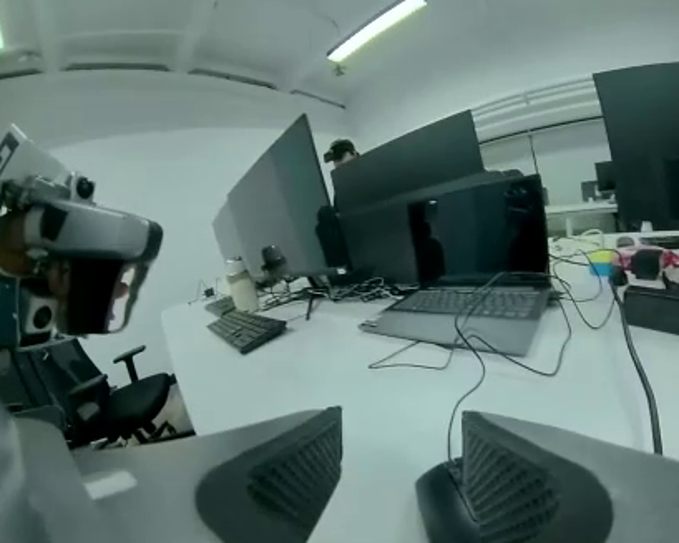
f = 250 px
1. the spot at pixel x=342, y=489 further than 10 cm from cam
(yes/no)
Yes.
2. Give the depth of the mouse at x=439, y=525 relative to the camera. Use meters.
Roughly 0.098 m.
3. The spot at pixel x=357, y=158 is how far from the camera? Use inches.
Roughly 34.7 in.
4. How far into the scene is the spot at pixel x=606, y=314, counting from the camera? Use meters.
Roughly 0.225 m.
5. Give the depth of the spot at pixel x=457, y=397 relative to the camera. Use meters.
Roughly 0.220 m.
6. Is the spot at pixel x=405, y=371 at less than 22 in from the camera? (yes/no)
Yes.
